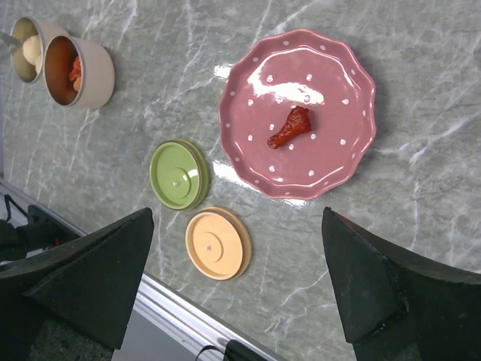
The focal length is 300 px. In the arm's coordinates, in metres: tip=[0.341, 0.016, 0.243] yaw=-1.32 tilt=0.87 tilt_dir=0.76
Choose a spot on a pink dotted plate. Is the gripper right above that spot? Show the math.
Pink dotted plate: pixel (303, 68)
Going straight down, the gripper lands at: (339, 171)
Gap right in the image ≈ -0.047 m
Gap up in the image ≈ 0.117 m
Image right, in the arm's axes = (cos(yaw), sin(yaw)) = (cos(-1.32), sin(-1.32)) = (0.248, -0.969)
Image up, in the arm's axes = (-sin(yaw), cos(yaw)) = (0.969, 0.248)
Move = gap right × image right + gap up × image up = -0.047 × (0.248, -0.969) + 0.117 × (0.969, 0.248) = (0.102, 0.075) m
New position = tip + move = (0.341, 0.016) + (0.102, 0.075) = (0.443, 0.091) m
Distance to move = √(0.102² + 0.075²) = 0.127 m
Lined up (within 0.02 m)? 0.127 ≥ 0.02, so no
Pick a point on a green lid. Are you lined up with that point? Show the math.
Green lid: pixel (179, 173)
Going straight down, the gripper lands at: (339, 171)
Gap right in the image ≈ -0.243 m
Gap up in the image ≈ -0.017 m
Image right, in the arm's axes = (cos(yaw), sin(yaw)) = (cos(-1.32), sin(-1.32)) = (0.248, -0.969)
Image up, in the arm's axes = (-sin(yaw), cos(yaw)) = (0.969, 0.248)
Move = gap right × image right + gap up × image up = -0.243 × (0.248, -0.969) + (-0.017) × (0.969, 0.248) = (-0.077, 0.231) m
New position = tip + move = (0.341, 0.016) + (-0.077, 0.231) = (0.264, 0.247) m
Distance to move = √((-0.077)² + 0.231²) = 0.243 m
Lined up (within 0.02 m)? 0.243 ≥ 0.02, so no
